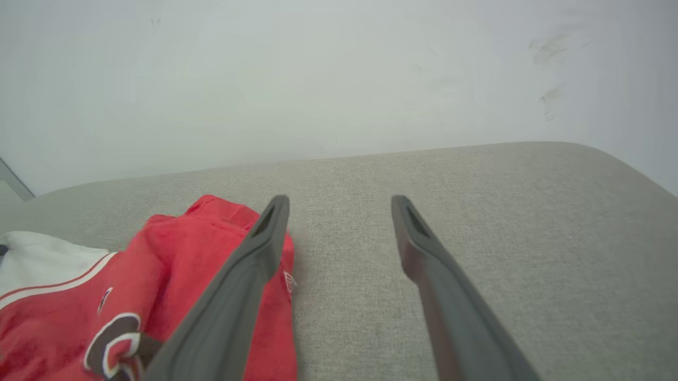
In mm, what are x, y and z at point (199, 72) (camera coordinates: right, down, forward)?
(-287, -241, 533)

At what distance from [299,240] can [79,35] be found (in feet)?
2.21

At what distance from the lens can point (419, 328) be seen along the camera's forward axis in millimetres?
184

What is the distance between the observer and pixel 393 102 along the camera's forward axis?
534mm

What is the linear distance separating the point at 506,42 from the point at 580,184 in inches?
12.21

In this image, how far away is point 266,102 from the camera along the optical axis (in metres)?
0.56

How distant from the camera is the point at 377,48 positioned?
0.48 meters

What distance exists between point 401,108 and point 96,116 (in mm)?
727

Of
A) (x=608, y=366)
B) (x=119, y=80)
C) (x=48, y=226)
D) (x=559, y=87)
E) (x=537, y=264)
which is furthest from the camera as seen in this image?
(x=119, y=80)

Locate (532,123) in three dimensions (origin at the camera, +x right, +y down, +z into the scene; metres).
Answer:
(0.410, -0.135, 0.530)

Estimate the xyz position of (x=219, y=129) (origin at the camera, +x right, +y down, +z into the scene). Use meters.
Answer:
(-0.275, -0.135, 0.601)

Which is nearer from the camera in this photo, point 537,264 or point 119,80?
point 537,264

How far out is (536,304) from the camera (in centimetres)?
18.8

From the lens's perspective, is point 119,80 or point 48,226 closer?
point 48,226

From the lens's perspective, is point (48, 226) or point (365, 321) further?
point (48, 226)

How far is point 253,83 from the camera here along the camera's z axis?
1.759 feet

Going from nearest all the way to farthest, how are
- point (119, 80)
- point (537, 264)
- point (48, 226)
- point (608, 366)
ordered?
point (608, 366) → point (537, 264) → point (48, 226) → point (119, 80)

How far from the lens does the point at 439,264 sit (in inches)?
2.94

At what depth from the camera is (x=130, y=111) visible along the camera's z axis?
0.60m

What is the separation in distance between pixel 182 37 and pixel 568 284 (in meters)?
0.69

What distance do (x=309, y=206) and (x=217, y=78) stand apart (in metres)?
0.40

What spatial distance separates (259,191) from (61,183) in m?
0.82

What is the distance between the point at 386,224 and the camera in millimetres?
272
